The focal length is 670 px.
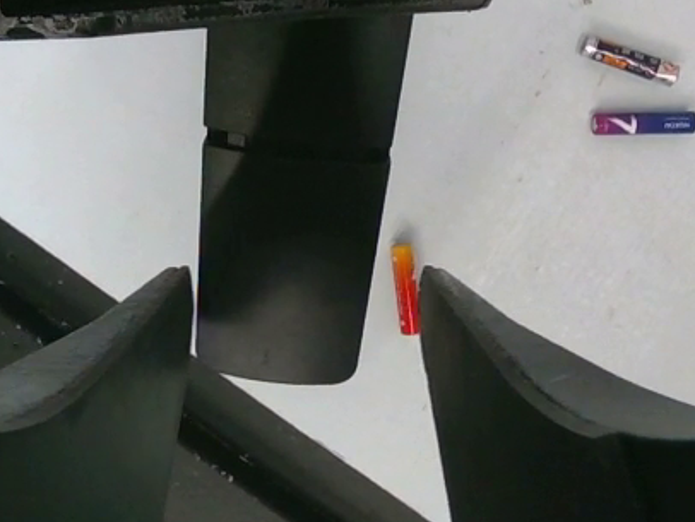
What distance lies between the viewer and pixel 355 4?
0.108m

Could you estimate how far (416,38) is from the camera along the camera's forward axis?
31.4 centimetres

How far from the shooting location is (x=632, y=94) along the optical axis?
1.021 feet

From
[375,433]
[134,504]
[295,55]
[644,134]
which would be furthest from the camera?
[375,433]

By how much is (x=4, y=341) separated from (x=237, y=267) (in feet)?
0.852

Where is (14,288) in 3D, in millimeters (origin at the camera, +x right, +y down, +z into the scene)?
(-180, 15, 353)

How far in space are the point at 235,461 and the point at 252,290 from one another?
0.232 m

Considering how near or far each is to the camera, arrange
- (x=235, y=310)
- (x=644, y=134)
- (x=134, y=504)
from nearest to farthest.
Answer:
(x=134, y=504) < (x=235, y=310) < (x=644, y=134)

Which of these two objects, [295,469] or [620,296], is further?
[295,469]

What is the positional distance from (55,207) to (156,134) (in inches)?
2.65

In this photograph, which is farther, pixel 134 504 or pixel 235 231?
pixel 235 231

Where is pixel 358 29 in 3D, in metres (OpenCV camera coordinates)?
(0.002, -0.044, 0.124)

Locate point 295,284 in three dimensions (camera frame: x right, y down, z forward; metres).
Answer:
(-0.012, 0.005, 0.148)

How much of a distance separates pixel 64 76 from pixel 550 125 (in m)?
0.242

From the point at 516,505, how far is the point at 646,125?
0.266m

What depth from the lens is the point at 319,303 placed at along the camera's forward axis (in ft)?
0.495

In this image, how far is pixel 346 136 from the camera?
134 millimetres

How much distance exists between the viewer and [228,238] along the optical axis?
0.144 metres

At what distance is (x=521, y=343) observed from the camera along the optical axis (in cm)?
10.1

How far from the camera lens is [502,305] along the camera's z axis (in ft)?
1.087

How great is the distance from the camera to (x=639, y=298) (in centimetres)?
32.6

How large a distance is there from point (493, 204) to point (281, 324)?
0.644ft
